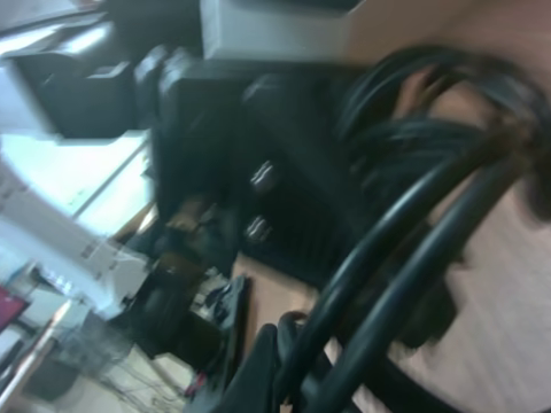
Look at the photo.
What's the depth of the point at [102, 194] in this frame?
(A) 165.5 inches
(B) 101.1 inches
(B) 101.1 inches
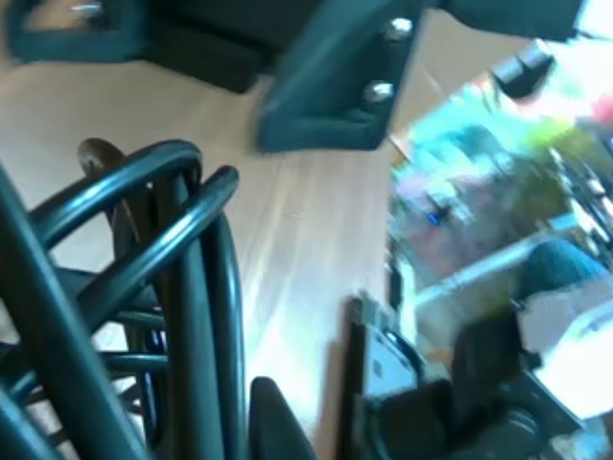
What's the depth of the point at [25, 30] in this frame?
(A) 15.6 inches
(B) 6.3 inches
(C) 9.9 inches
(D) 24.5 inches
(B) 6.3 inches
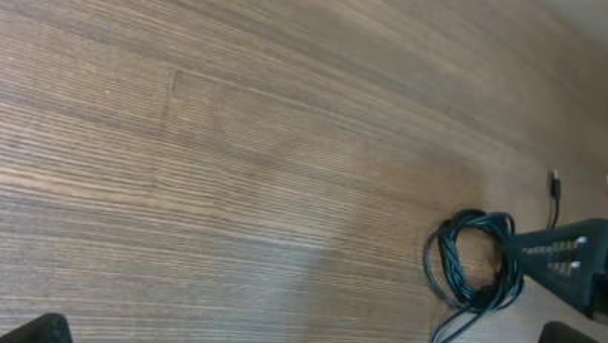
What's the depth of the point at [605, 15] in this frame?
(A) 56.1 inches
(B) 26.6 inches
(B) 26.6 inches
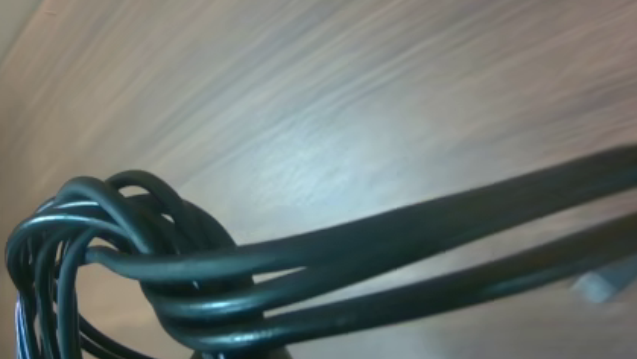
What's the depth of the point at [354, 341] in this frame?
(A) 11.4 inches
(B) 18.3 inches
(A) 11.4 inches
